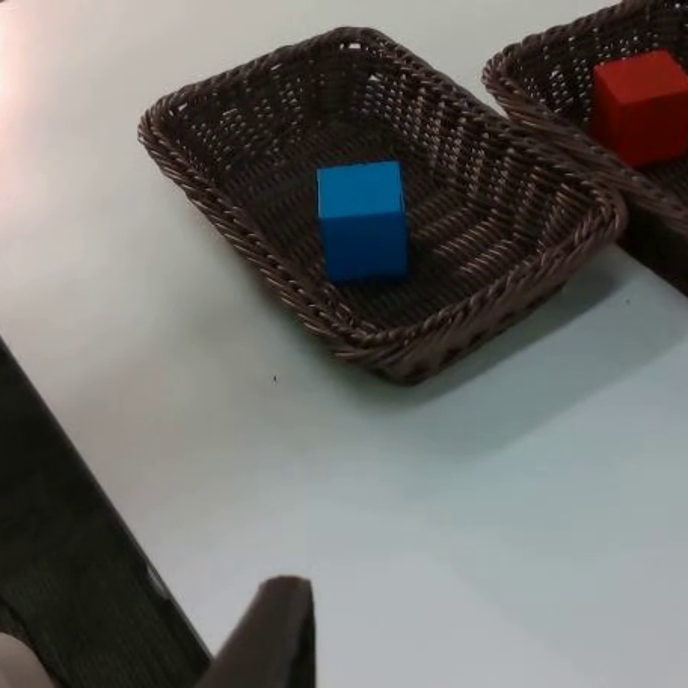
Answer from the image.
Q1. Treated as a south-up map, would the red cube at column 645, row 106 lie to the south of the blue cube at column 362, row 222?
A1. Yes.

Q2. Rotate the picture so its left edge becomes the top. Is the blue cube at column 362, row 222 now above or below the red cube at column 645, row 106?
A2. Above.

Q3. Trimming one side off the image so that the red cube at column 645, row 106 stays in, which side goes, the left or right?
A3. Left.

